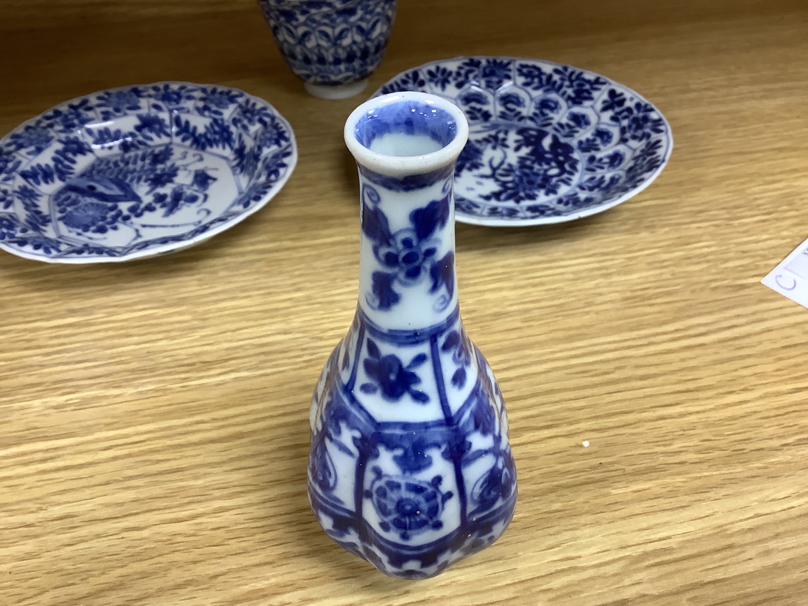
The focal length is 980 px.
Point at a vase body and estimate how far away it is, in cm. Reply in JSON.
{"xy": [409, 367], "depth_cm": 25.8}
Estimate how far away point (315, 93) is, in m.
0.467
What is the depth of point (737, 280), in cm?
37.2
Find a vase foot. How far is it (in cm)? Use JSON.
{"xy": [336, 90], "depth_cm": 46.2}
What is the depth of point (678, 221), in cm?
39.7
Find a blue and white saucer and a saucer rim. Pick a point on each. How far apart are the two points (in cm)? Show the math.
Blue and white saucer: pixel (543, 139), depth ~ 43.6 cm
Saucer rim: pixel (562, 217), depth ~ 36.8 cm
Difference in the image plane ~ 4.1 cm
Depth difference = 43.6 - 36.8 = 6.8 cm
Straight-line distance = sqrt(difference in the image plane**2 + depth difference**2) = sqrt(4.1**2 + 6.8**2) = 7.9 cm
